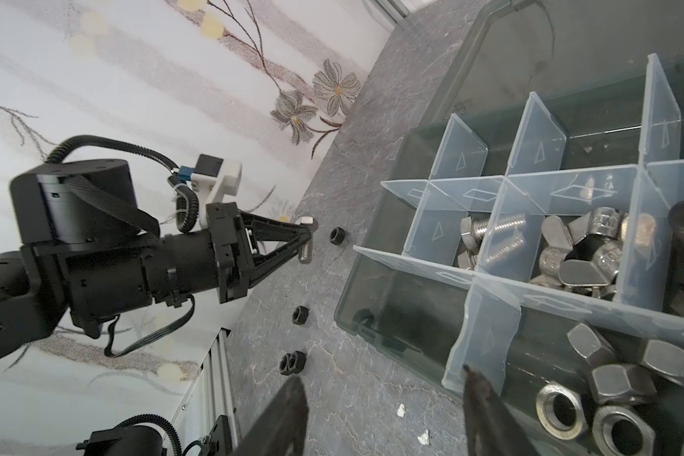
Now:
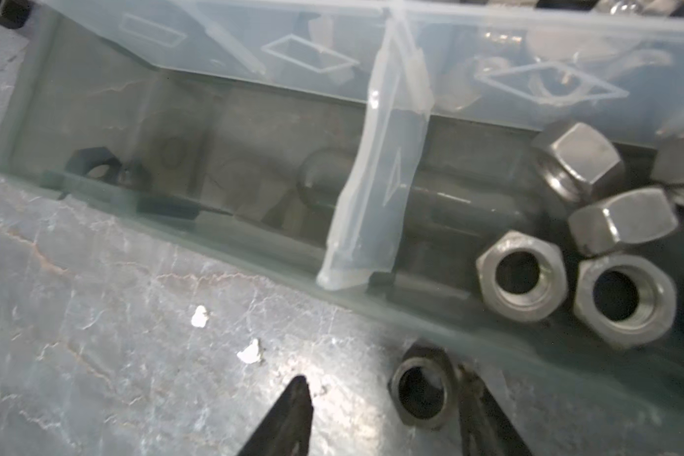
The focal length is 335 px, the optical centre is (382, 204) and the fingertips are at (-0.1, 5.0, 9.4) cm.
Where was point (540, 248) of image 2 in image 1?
[566, 393]
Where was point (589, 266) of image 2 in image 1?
[600, 410]
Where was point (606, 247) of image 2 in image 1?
[601, 397]
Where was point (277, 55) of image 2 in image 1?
[442, 276]
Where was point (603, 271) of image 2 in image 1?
[612, 417]
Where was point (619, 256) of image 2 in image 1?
[617, 407]
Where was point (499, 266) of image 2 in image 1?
[551, 402]
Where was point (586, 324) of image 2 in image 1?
[600, 450]
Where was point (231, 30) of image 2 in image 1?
[424, 267]
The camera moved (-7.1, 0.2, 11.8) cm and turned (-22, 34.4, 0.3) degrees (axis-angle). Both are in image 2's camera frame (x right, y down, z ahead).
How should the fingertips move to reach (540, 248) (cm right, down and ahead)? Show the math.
Match in image 1: (566, 393)
Lens distortion: small
With the camera's turn undone = (566, 393) rotated by (22, -34.4, -0.3) degrees = (340, 233)
Parallax in x = 340 - 540 = -200 px
Pixels from centre = 340 - 382 = -42 px
Depth = (focal length * move right - pixels from centre * move ahead) / parallax = (335 * (-7.1) - (-42) * 11.8) / (-200) = (-2378.5 - (-495.6)) / (-200) = -1882.9 / (-200) = 9.4 cm
Right of the camera = (x - centre x) * depth / focal length = (540 - 382) * 9.4 / 335 = 4.4 cm
Down from the camera = (y - centre y) * depth / focal length = (248 - 204) * 9.4 / 335 = 1.2 cm
From the fingertips = (right, down, depth) - fingertips = (4.4, 1.2, 9.4) - (-0.1, 5.0, 9.4) = (4.5, -3.8, 0.0) cm
Between the fingers? no
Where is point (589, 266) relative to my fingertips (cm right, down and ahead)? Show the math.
Match in image 1: (600, 410)
Lens distortion: small
With the camera's turn undone = (600, 410) rotated by (22, -34.4, -0.3) degrees = (362, 241)
Parallax in x = 362 - 589 = -227 px
Pixels from centre = 362 - 382 = -20 px
Depth = (focal length * move right - pixels from centre * move ahead) / parallax = (335 * (-7.1) - (-20) * 11.8) / (-227) = (-2378.5 - (-236)) / (-227) = -2142.5 / (-227) = 9.4 cm
Right of the camera = (x - centre x) * depth / focal length = (589 - 382) * 9.4 / 335 = 5.8 cm
Down from the camera = (y - centre y) * depth / focal length = (266 - 204) * 9.4 / 335 = 1.7 cm
From the fingertips = (right, down, depth) - fingertips = (5.8, 1.7, 9.4) - (-0.1, 5.0, 9.4) = (5.9, -3.3, 0.0) cm
Between the fingers? no
